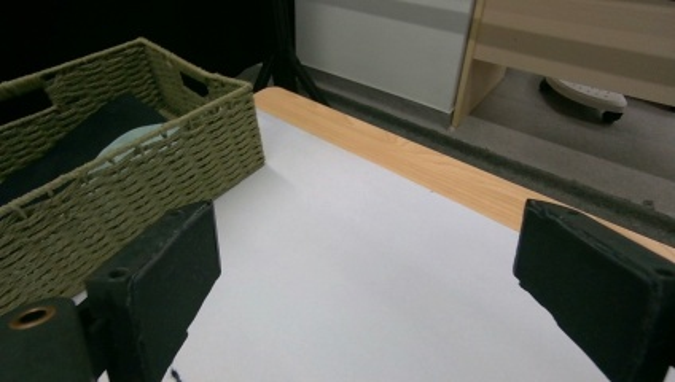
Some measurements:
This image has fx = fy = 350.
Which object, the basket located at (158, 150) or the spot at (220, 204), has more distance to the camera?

the spot at (220, 204)

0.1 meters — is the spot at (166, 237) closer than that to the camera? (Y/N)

Y

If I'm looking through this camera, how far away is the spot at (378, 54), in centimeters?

~156.4 centimeters

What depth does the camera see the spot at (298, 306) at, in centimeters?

~32.2 centimeters

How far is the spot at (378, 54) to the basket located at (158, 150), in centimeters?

~140.3 centimeters

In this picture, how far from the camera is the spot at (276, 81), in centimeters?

~160.5 centimeters

